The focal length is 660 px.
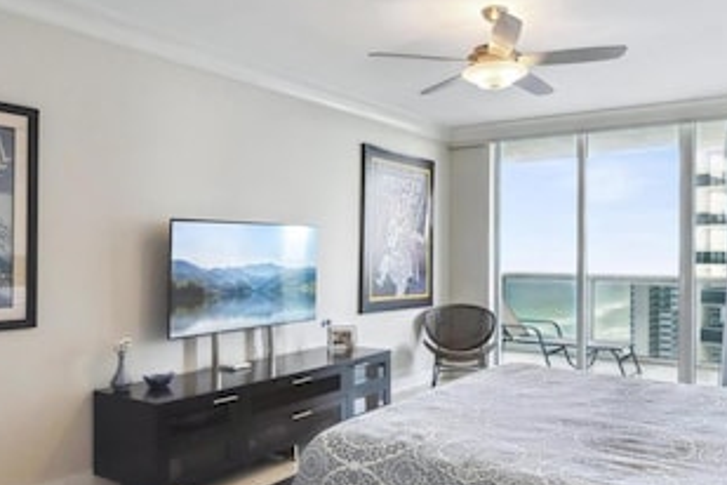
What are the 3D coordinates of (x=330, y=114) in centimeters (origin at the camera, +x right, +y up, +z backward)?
(-23, 103, -532)

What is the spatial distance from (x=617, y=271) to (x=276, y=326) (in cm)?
313

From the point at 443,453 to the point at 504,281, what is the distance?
4352mm

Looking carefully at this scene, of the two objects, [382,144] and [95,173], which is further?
[382,144]

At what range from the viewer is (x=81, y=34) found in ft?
12.2

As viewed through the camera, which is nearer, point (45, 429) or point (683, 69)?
point (45, 429)

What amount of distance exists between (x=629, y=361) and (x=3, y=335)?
4815 millimetres

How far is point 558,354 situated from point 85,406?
13.7ft

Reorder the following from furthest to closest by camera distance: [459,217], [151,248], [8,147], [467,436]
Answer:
[459,217], [151,248], [8,147], [467,436]

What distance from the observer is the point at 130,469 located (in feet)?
11.9

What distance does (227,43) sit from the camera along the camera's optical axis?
416 centimetres

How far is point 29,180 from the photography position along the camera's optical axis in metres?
3.50

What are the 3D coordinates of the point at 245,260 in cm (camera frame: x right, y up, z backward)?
(-74, -11, -446)

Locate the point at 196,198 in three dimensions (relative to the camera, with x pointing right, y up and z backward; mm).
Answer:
(-1021, 280, -4304)

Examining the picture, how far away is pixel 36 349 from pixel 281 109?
2.26m

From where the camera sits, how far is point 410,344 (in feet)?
20.4

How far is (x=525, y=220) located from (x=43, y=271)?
4.30m

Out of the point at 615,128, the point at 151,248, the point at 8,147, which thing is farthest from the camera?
the point at 615,128

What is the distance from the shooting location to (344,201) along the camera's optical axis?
5.47 meters

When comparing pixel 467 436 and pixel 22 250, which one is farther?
pixel 22 250

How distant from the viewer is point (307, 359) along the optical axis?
4773 millimetres

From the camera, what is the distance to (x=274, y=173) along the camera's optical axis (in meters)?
4.84

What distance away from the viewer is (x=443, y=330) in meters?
6.30
